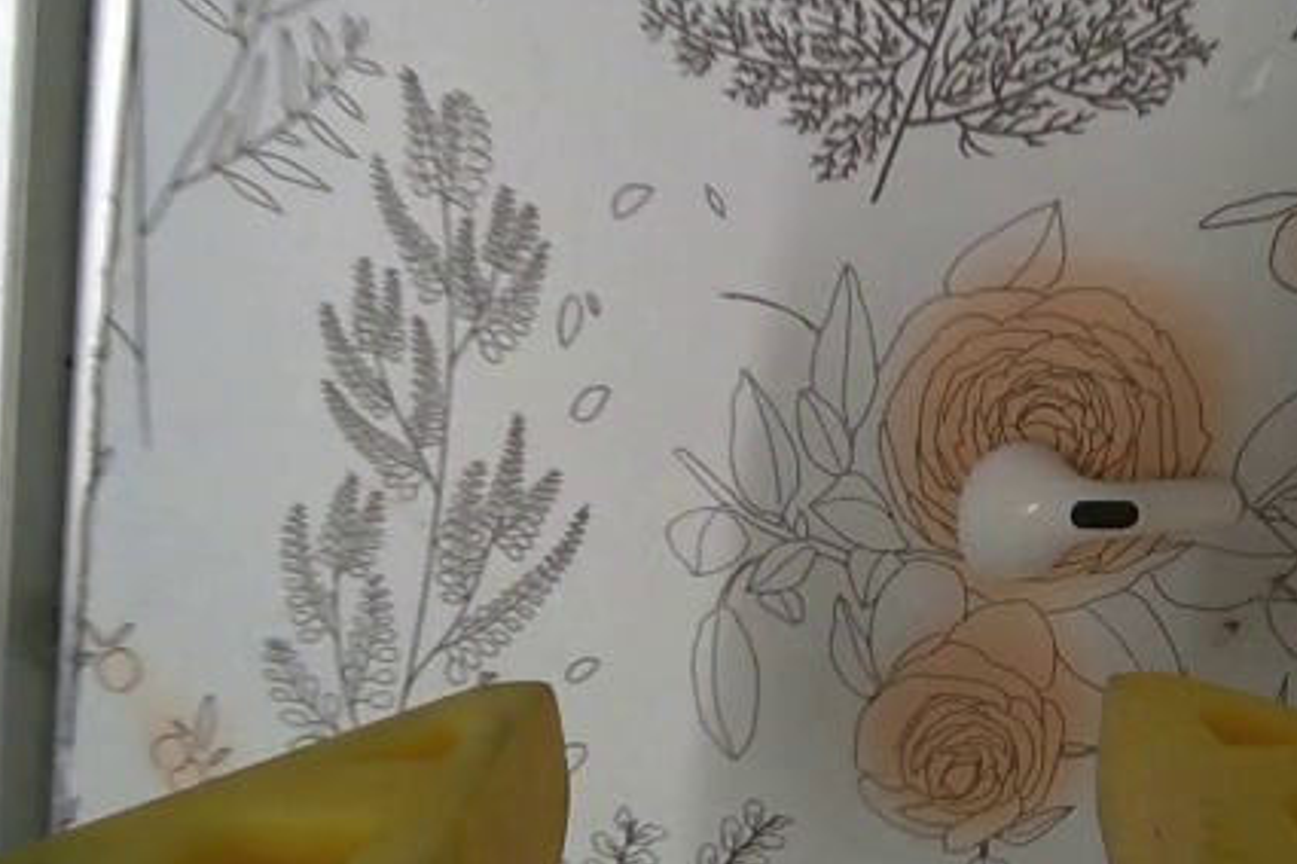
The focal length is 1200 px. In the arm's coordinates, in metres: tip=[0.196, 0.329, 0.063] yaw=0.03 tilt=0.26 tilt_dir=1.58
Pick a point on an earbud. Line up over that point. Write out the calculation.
Earbud: pixel (1029, 508)
Where the gripper would land: (822, 500)
Error right in the image ≈ 0.022 m
Error up in the image ≈ 0.003 m
Image right, in the arm's axes = (cos(yaw), sin(yaw)) = (cos(0.03), sin(0.03)) = (1.000, 0.030)
Image up, in the arm's axes = (-sin(yaw), cos(yaw)) = (-0.030, 1.000)
Move = error right × image right + error up × image up = 0.022 × (1.000, 0.030) + 0.003 × (-0.030, 1.000) = (0.022, 0.004) m
New position = tip + move = (0.196, 0.329) + (0.022, 0.004) = (0.218, 0.333) m
Length of the move = √(0.022² + 0.004²) = 0.022 m
Lined up to begin with (within 0.02 m)? 0.022 ≥ 0.02, so no
